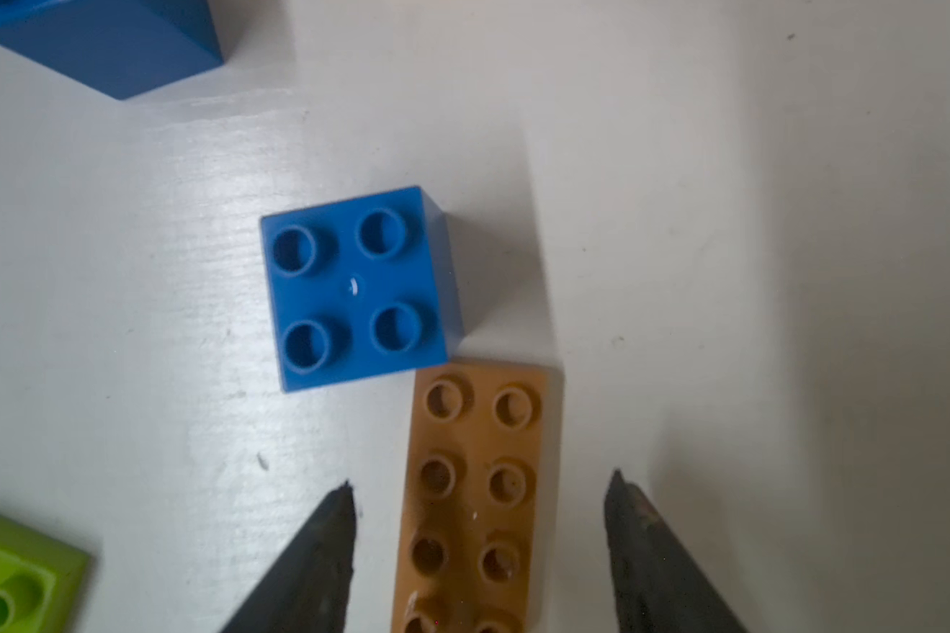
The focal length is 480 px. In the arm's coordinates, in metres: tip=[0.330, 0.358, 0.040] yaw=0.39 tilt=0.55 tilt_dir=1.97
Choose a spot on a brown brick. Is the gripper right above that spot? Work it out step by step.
Brown brick: at (470, 567)
Going straight down, the gripper lands at: (469, 489)
Error right in the image ~ 0.001 m
Error up in the image ~ -0.017 m
Image right, in the arm's axes = (cos(yaw), sin(yaw)) = (cos(0.39), sin(0.39)) = (0.925, 0.380)
Image up, in the arm's axes = (-sin(yaw), cos(yaw)) = (-0.380, 0.925)
Move = error right * image right + error up * image up = 0.001 * (0.925, 0.380) + (-0.017) * (-0.380, 0.925) = (0.007, -0.015) m
Target = tip + move = (0.330, 0.358) + (0.007, -0.015) = (0.337, 0.343) m
Length of the move = sqrt(0.007**2 + (-0.015)**2) = 0.017 m
Lined up (within 0.02 m)? 0.017 < 0.02, so yes
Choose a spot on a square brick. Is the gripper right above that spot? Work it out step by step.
Square brick: at (358, 288)
Going straight down, the gripper lands at: (469, 489)
Error right in the image ~ -0.022 m
Error up in the image ~ 0.042 m
Image right, in the arm's axes = (cos(yaw), sin(yaw)) = (cos(0.39), sin(0.39)) = (0.925, 0.380)
Image up, in the arm's axes = (-sin(yaw), cos(yaw)) = (-0.380, 0.925)
Move = error right * image right + error up * image up = -0.022 * (0.925, 0.380) + 0.042 * (-0.380, 0.925) = (-0.036, 0.030) m
Target = tip + move = (0.330, 0.358) + (-0.036, 0.030) = (0.294, 0.388) m
Length of the move = sqrt((-0.036)**2 + 0.030**2) = 0.047 m
Lined up (within 0.02 m)? 0.047 >= 0.02, so no
